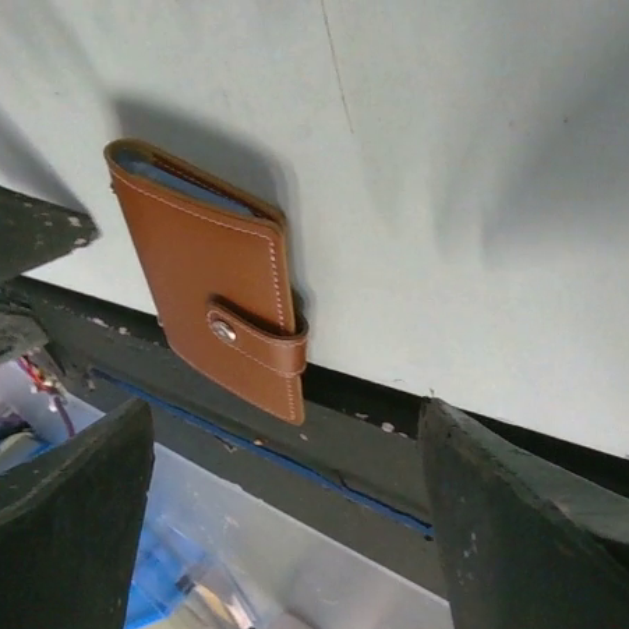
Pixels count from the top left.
[request] In this wrist-cam shot, is the card holder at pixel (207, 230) on the left or the right side of the fingers?
[reply] Left.
[request] After a 9.7cm push forward along its pointing axis, is the end effector still shy of the card holder?
[reply] No.
